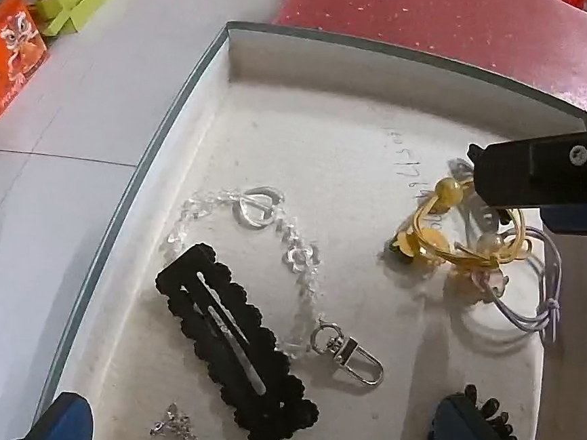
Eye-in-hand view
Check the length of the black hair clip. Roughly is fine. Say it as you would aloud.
eight centimetres
